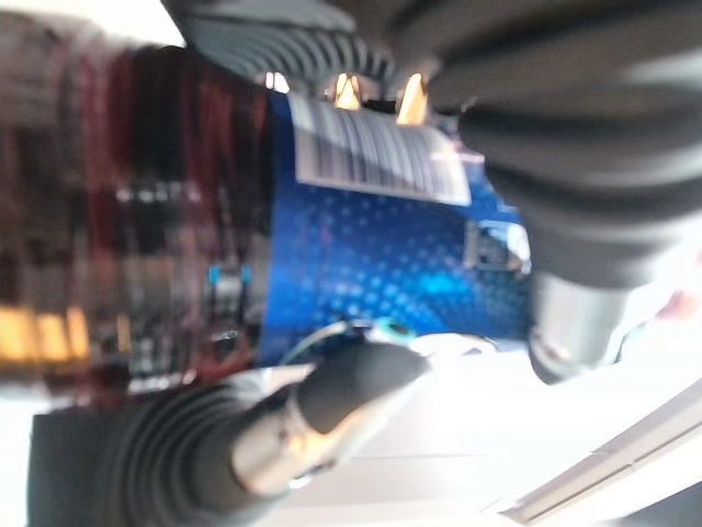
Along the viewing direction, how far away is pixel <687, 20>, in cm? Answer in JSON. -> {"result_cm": 3.9}
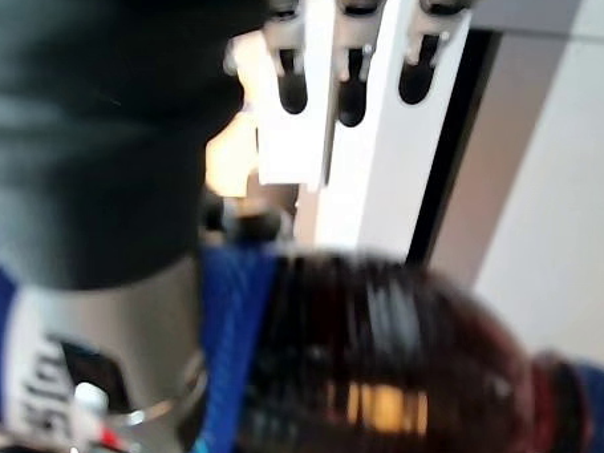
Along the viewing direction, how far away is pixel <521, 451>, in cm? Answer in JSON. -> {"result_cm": 11.3}
